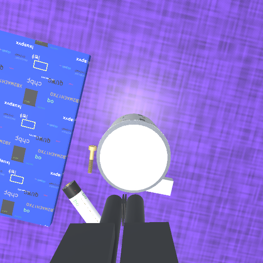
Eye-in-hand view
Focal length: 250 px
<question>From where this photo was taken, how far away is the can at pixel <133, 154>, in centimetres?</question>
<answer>24.3 cm</answer>
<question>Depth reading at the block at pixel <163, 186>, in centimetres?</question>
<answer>34.5 cm</answer>
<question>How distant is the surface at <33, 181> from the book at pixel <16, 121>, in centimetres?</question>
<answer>8.4 cm</answer>
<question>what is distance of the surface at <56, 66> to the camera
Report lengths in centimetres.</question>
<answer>32.7 cm</answer>
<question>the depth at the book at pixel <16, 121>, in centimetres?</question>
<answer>33.7 cm</answer>
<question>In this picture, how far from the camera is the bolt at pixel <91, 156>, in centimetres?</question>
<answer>34.7 cm</answer>
